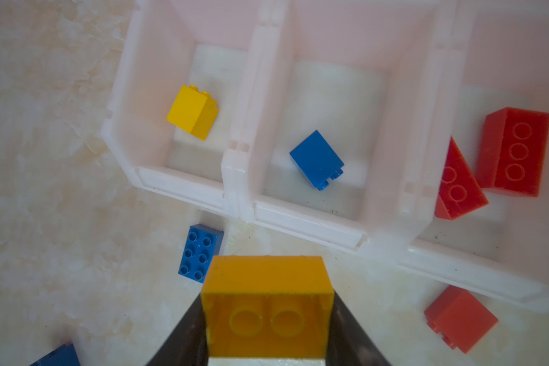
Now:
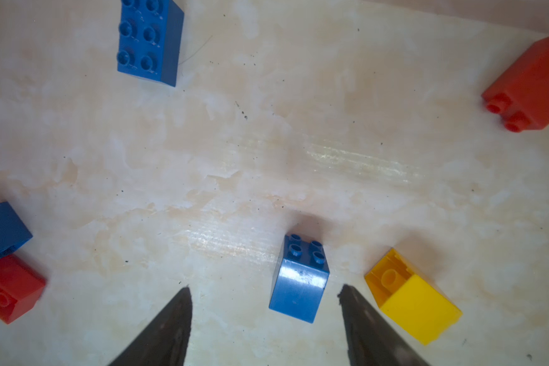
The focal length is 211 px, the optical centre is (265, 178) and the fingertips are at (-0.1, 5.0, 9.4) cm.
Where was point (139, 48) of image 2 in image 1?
[194, 262]
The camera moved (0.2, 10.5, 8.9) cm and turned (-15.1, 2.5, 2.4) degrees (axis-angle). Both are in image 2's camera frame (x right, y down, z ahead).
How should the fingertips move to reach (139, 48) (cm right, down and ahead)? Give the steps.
In image 1: (194, 262)
Lens distortion: small, but non-square pixels can throw off triangulation
Depth: about 13.8 cm
Right of the camera: about -8.3 cm
Down from the camera: about -8.0 cm
Offset = (right, down, depth) - fingertips = (-8.3, -8.0, 13.8) - (-0.1, 5.0, 9.4) = (-8.2, -13.0, 4.4) cm
Would closing now pinch that exact spot? no
